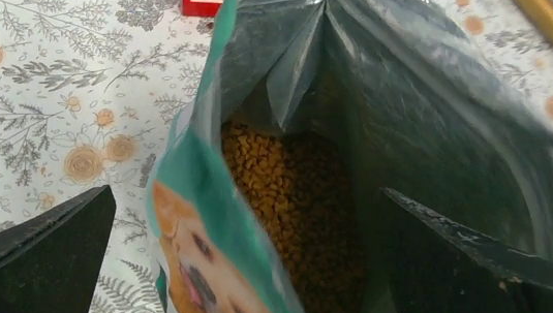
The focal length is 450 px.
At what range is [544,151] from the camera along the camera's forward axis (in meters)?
0.129

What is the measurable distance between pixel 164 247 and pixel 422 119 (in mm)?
163

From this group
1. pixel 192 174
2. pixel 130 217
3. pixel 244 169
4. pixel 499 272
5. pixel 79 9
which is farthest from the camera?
pixel 79 9

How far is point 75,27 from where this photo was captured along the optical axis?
1.608 feet

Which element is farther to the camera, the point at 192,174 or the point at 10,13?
the point at 10,13

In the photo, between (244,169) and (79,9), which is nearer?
(244,169)

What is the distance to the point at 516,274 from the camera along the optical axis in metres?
0.080

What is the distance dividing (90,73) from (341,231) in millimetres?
341

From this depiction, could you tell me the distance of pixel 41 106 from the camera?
1.520 ft

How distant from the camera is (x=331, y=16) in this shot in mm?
161

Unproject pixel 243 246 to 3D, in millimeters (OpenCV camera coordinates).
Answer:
(-10, 27, 135)

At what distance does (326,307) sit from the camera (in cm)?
29.1

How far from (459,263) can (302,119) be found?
196mm

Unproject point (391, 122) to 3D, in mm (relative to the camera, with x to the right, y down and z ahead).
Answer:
(45, -14, 180)

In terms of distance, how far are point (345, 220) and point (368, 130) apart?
0.414 feet

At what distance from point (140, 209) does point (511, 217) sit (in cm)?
38.7

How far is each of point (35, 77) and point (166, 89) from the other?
143mm

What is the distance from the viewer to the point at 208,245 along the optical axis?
0.190 m

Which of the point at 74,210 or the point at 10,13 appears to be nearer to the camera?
the point at 74,210

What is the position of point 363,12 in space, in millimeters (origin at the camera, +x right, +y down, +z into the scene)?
(29, -48, 149)

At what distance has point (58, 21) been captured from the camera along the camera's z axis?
0.487 m

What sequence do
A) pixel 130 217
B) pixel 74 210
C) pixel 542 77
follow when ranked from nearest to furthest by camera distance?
pixel 74 210 → pixel 130 217 → pixel 542 77

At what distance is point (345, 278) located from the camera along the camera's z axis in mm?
299
